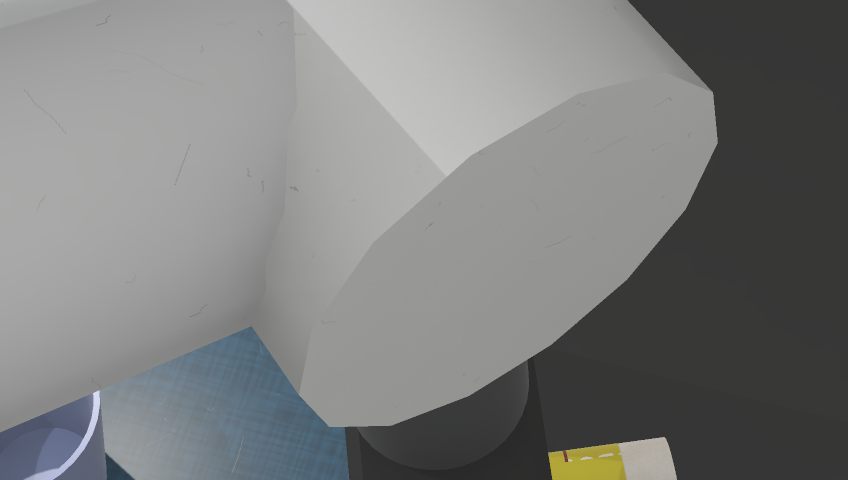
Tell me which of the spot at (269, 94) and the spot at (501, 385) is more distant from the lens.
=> spot at (501, 385)
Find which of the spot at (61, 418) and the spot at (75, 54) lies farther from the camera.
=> spot at (61, 418)
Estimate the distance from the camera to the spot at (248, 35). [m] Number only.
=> 0.243
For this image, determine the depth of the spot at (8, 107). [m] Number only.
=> 0.223
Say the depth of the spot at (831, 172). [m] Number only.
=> 1.642
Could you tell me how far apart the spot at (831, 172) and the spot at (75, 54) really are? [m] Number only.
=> 1.487
